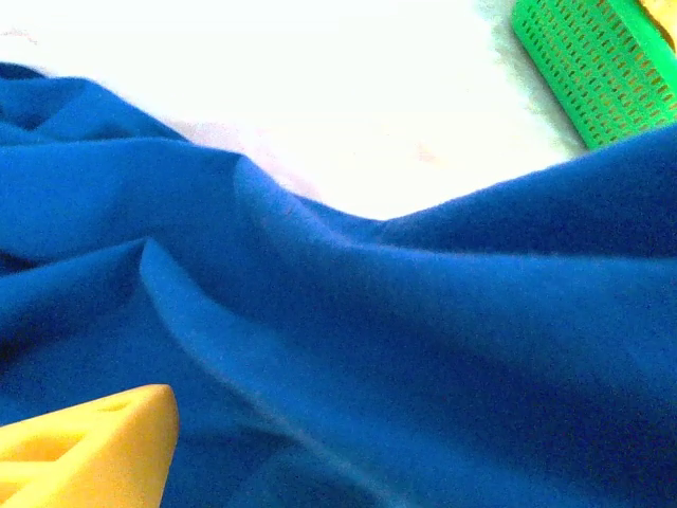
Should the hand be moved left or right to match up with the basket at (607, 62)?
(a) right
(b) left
a

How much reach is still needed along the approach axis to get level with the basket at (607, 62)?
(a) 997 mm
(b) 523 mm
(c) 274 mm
c

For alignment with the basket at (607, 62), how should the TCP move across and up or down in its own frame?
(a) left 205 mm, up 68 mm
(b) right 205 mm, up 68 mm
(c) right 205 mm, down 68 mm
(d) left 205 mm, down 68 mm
b

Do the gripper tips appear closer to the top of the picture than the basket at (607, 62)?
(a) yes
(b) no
b

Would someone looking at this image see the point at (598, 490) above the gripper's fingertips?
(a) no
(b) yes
a

